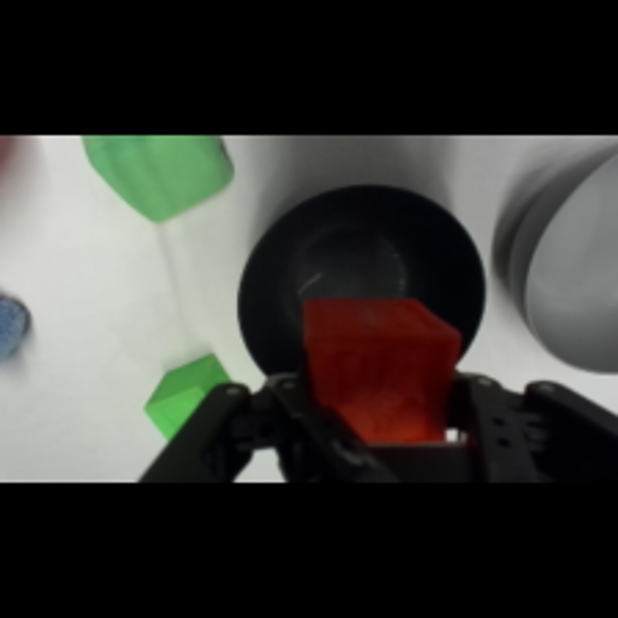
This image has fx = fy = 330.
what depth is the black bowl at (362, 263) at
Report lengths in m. approx. 0.286 meters
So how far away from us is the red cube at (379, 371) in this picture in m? approx. 0.120 meters
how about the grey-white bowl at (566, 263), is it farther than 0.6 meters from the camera no
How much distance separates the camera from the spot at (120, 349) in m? approx. 0.324 meters
